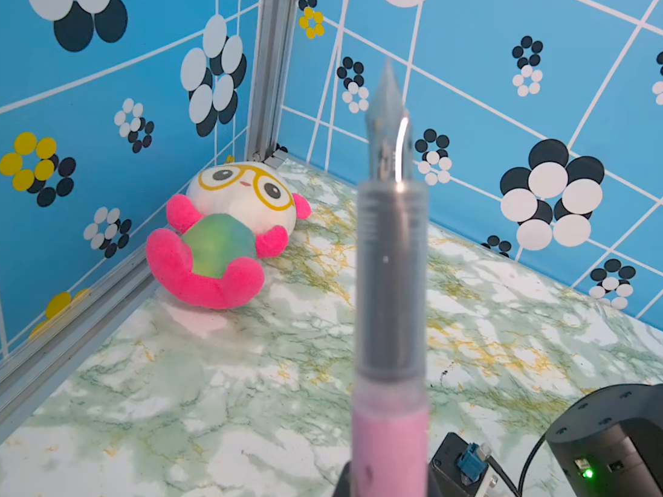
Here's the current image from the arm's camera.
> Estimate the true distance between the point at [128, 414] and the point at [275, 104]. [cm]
46.4 centimeters
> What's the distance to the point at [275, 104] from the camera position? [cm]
66.1 centimeters
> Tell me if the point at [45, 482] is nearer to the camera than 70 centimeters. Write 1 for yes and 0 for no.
1
